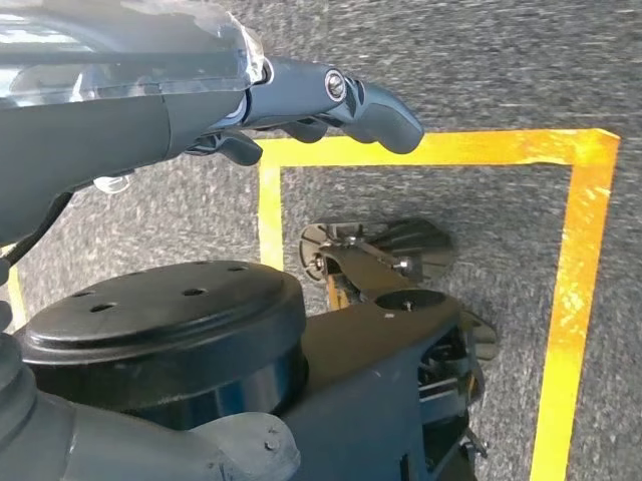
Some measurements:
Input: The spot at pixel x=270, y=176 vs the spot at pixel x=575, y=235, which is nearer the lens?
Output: the spot at pixel x=575, y=235
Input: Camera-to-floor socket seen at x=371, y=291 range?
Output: not in view
